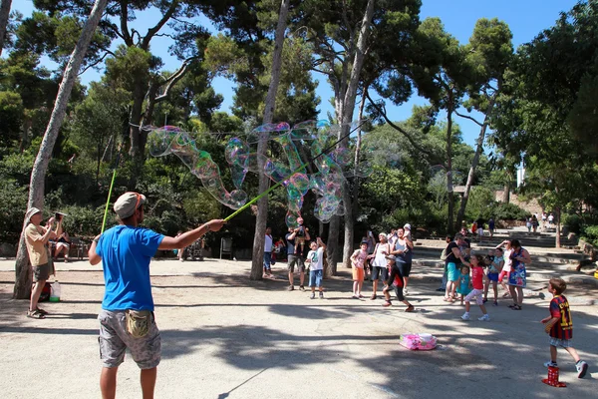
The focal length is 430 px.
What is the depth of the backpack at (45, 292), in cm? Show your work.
Endpoints: (49, 281), (42, 302)
Actual span ~ 40.1 cm
Span in pixels = sqrt((49 - 42)**2 + (302 - 281)**2) = 22 px
Depth = focal length * actual span / span in pixels = 430 * 40.1 / 22 = 783.8 cm
